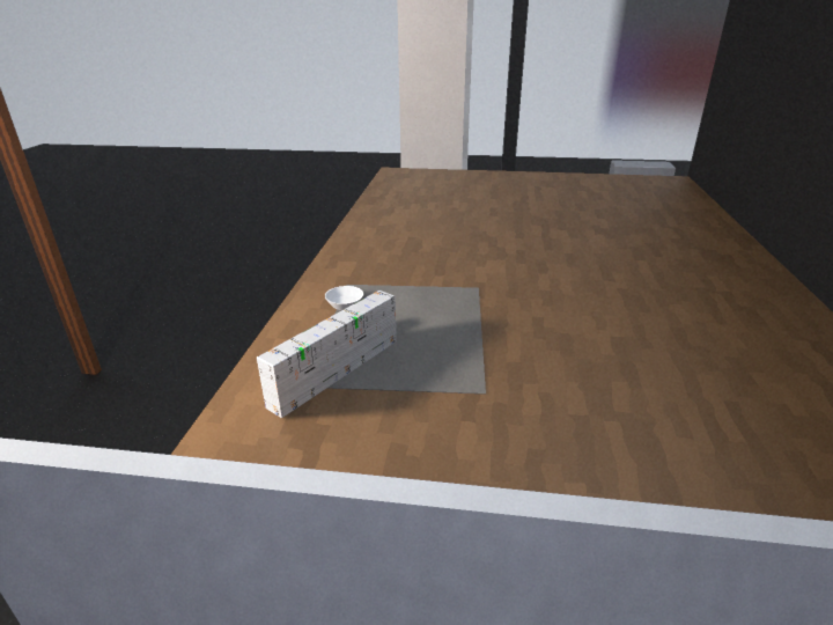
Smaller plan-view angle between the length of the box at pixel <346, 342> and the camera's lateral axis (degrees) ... 52°
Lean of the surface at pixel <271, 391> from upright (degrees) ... 0°
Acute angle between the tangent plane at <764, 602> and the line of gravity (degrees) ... 0°
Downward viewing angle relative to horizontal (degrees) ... 30°
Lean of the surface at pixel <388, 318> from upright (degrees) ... 0°
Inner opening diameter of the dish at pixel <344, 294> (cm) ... 7 cm
